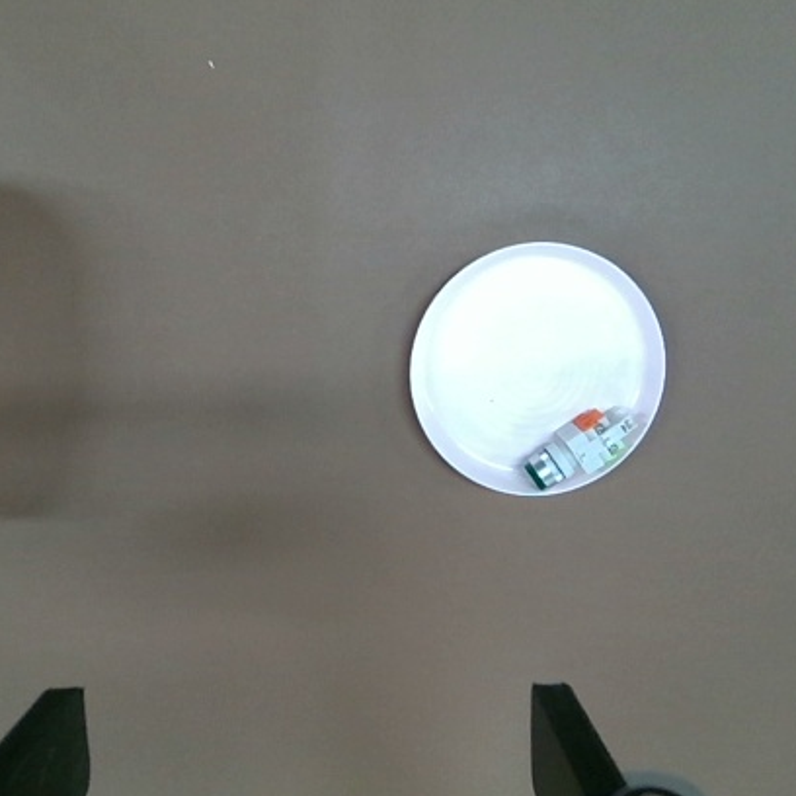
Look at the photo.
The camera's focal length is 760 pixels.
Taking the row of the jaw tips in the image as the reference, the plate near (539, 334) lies above it.
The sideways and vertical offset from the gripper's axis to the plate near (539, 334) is 149 millimetres right and 80 millimetres up.
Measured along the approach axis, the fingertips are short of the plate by 411 millimetres.
